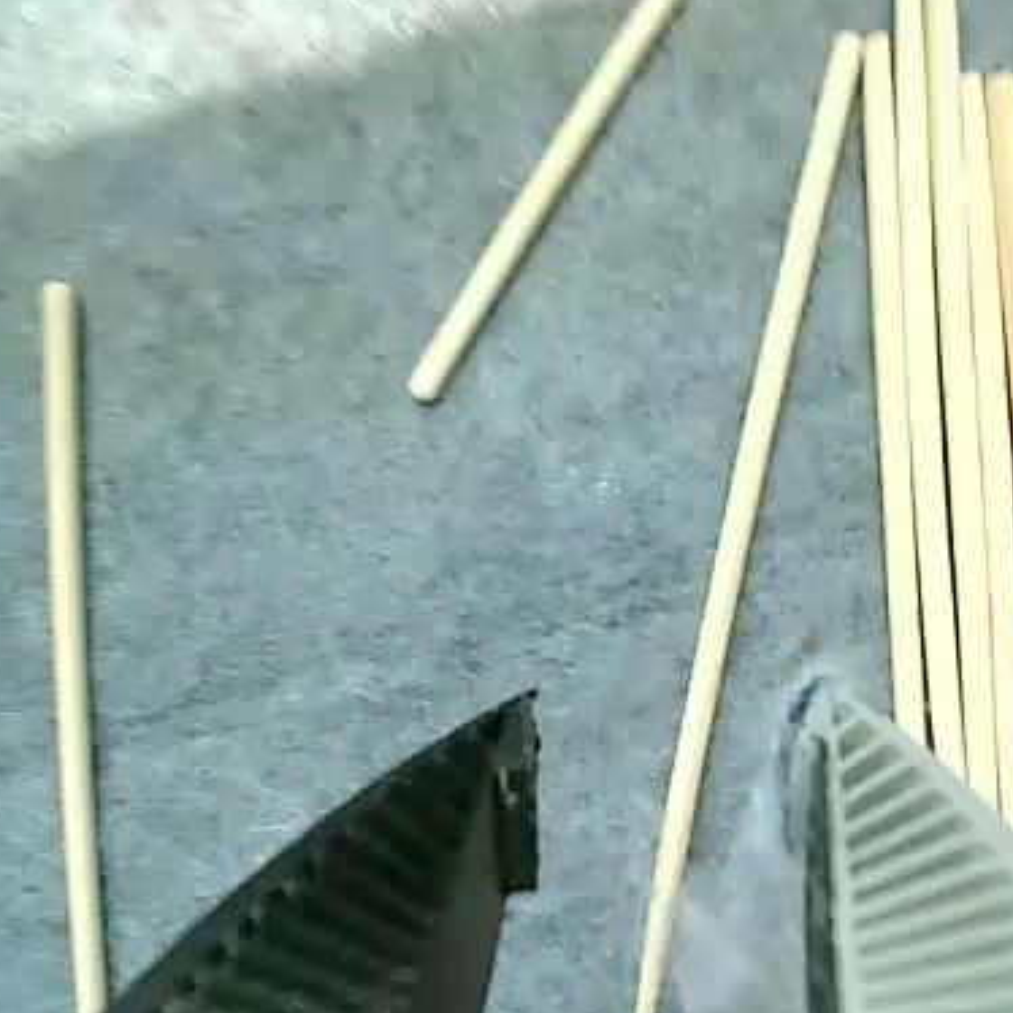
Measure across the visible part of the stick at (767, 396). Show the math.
True span ≈ 18.5 cm
Edge pixels: (636, 1009), (846, 32)
Span in the image = √((846 − 636)² + (1009 − 32)²) = 999 px
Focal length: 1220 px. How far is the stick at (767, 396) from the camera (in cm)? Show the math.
Depth = focal length × true span / span in the image = 1220 × 18.5 / 999 = 22.6 cm
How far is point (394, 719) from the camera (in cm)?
23.6
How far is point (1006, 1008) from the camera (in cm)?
8.4
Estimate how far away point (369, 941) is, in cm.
9.8
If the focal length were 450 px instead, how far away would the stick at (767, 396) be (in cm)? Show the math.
Depth = focal length × true span / span in the image = 450 × 18.5 / 999 = 8.3 cm
